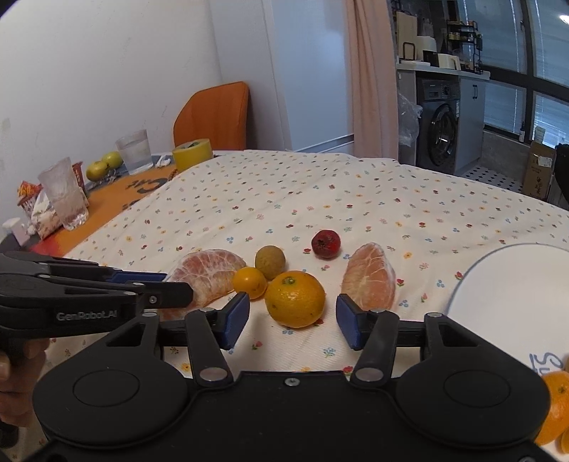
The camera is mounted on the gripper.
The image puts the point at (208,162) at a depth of 0.449 m.
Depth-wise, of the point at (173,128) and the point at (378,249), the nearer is the point at (378,249).
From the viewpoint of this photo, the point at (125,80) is 0.886 m away.
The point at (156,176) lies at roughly 0.511 m from the camera.
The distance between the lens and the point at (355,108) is 1.005 m.
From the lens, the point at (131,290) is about 0.131 m away.
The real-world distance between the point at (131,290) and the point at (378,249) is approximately 0.172 m.
